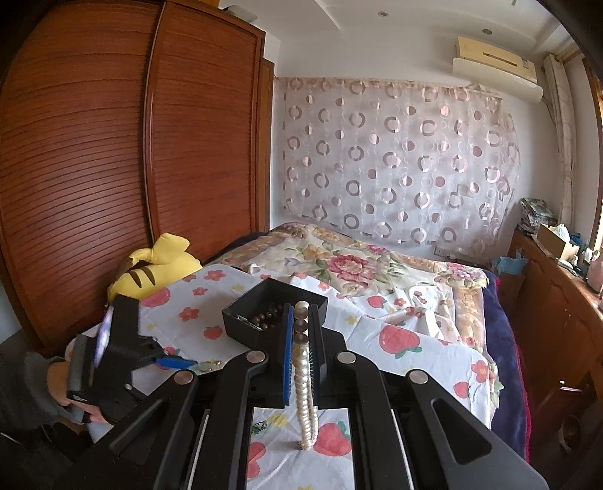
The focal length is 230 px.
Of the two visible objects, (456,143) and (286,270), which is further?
(456,143)

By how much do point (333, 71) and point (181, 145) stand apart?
1.716 meters

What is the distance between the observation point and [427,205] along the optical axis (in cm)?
176.9

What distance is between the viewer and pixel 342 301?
0.836 m

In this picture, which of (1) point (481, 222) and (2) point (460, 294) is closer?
(2) point (460, 294)

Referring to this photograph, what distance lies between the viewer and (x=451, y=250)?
1763 millimetres

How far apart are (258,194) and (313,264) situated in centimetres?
62.2

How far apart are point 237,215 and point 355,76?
1673 millimetres

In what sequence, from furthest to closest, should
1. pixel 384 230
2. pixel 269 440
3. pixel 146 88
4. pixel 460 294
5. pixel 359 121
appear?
pixel 384 230 → pixel 359 121 → pixel 460 294 → pixel 146 88 → pixel 269 440

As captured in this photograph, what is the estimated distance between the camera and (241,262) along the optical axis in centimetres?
108.2

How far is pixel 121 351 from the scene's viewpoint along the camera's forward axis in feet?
0.426

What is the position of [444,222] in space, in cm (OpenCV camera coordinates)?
(125.6, -27.8, 174.1)

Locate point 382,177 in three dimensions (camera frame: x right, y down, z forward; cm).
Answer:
(71.9, -67.6, 187.6)

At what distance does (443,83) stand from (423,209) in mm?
1181

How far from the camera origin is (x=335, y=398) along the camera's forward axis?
0.066 meters

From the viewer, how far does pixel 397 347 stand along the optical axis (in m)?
0.351

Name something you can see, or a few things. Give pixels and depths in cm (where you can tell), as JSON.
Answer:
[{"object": "long bead necklace", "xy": [305, 400]}, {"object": "wooden wardrobe", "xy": [132, 150], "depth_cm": 68.2}]

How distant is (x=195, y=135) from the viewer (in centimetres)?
90.9
